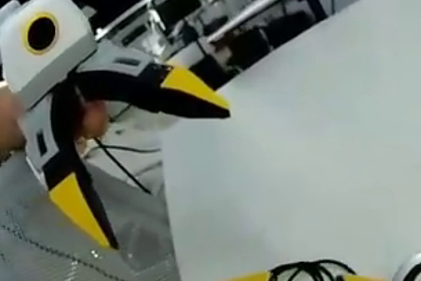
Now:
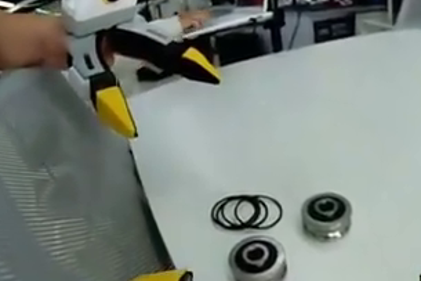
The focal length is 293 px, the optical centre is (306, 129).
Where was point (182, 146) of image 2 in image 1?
[217, 185]
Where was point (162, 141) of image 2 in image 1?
[195, 184]
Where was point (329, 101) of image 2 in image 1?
[396, 65]
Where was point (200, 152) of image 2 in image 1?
[238, 192]
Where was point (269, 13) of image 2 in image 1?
out of view
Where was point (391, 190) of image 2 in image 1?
out of view
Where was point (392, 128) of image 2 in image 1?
out of view
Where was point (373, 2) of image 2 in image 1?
out of view
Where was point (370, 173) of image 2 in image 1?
out of view
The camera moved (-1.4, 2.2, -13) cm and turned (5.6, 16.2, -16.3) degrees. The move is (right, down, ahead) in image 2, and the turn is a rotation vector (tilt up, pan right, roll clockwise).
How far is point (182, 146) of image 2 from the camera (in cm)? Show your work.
In image 1: (217, 185)
Lens distortion: too large to triangulate
Depth ≈ 37.4 cm
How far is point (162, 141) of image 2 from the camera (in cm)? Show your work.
In image 1: (195, 184)
Lens distortion: too large to triangulate
Depth ≈ 38.8 cm
